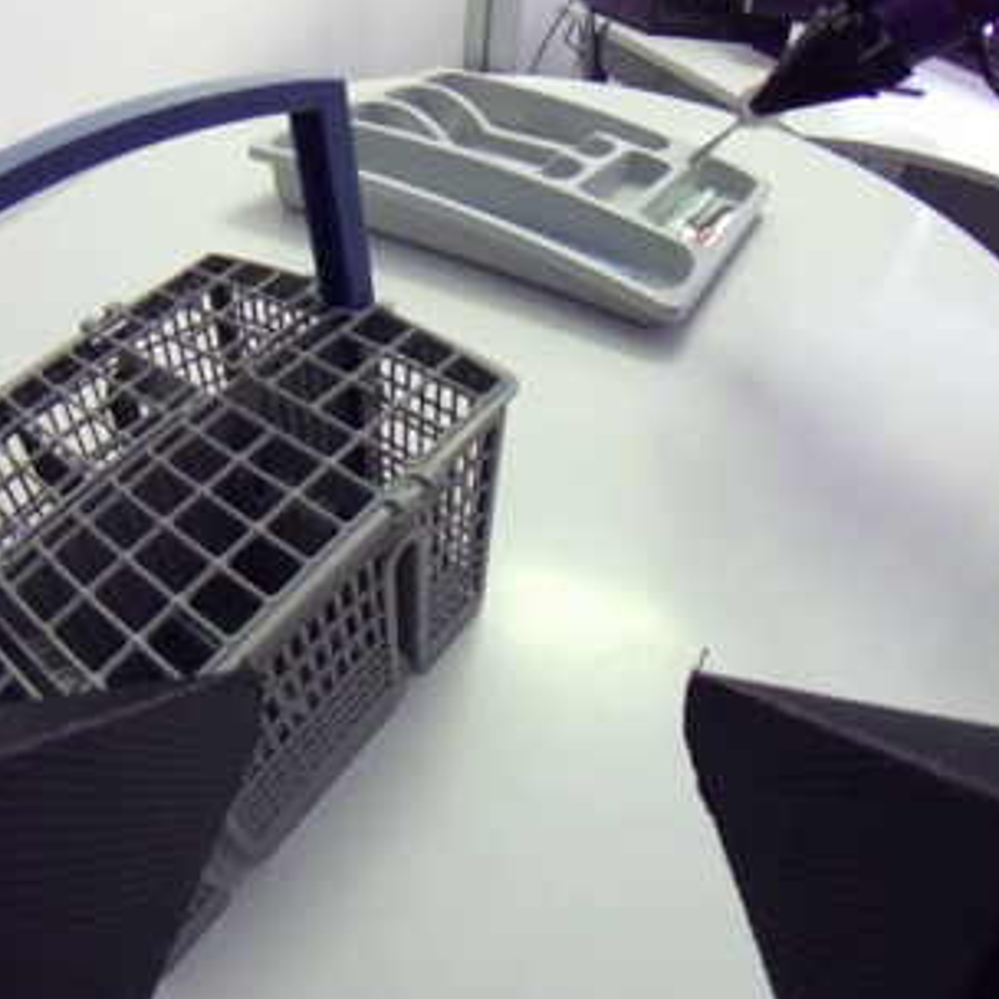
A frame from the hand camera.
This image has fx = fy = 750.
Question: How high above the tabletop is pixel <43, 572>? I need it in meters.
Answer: Its height is 0.12 m.

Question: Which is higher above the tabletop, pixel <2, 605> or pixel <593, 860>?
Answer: It's pixel <2, 605>.

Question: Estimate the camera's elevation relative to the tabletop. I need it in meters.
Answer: It's 0.27 m up.

